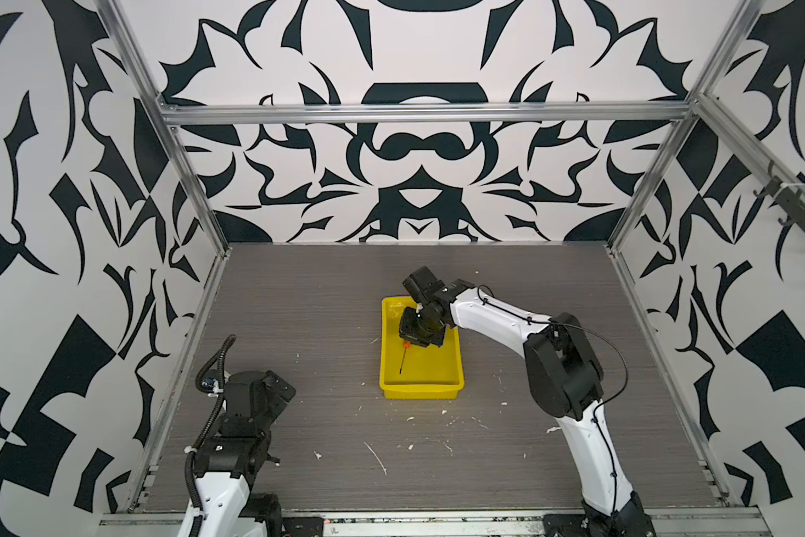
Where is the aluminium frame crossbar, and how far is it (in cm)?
(670, 112), 96.5 cm
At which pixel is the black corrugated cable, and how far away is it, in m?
(195, 499), 0.518 m
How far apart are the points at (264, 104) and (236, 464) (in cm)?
77.0
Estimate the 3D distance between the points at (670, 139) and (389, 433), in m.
0.954
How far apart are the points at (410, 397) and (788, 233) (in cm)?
76.6
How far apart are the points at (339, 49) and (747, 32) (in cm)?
80.7
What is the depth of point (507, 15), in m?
0.818
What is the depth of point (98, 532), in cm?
76.6
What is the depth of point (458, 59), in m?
0.881
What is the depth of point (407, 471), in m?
0.837
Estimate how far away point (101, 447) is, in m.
0.784
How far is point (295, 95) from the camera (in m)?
0.938
